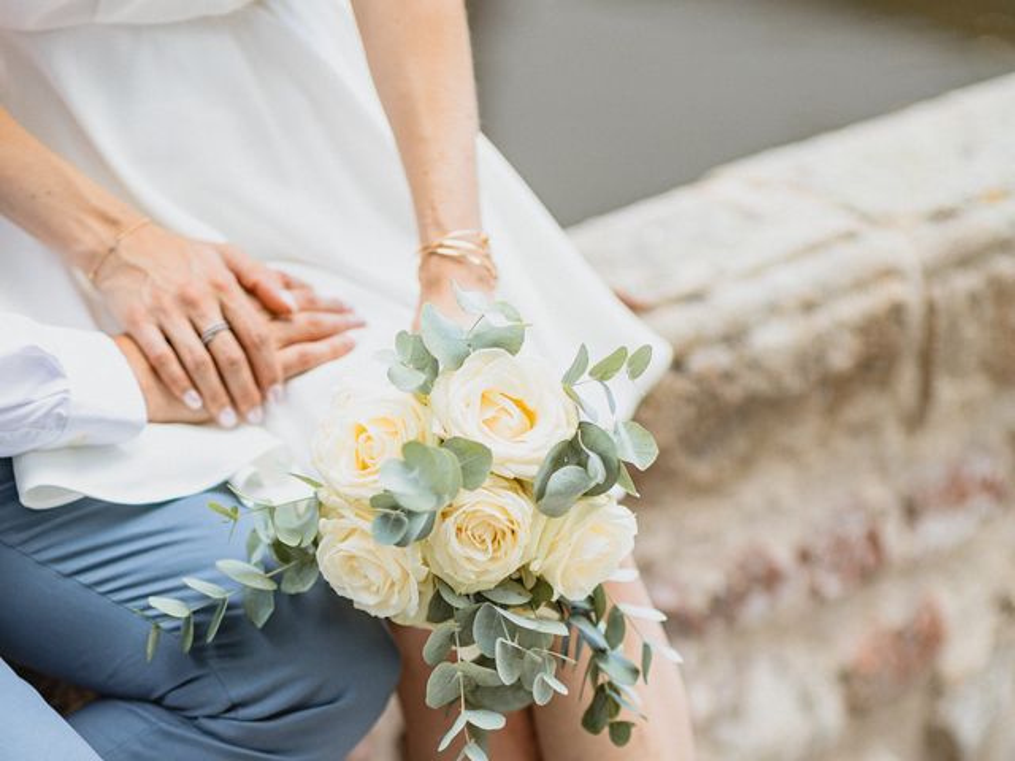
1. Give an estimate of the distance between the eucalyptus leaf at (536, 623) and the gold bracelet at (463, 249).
Best guess: 0.4 m.
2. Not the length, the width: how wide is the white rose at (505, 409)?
It measures about 0.1 m.
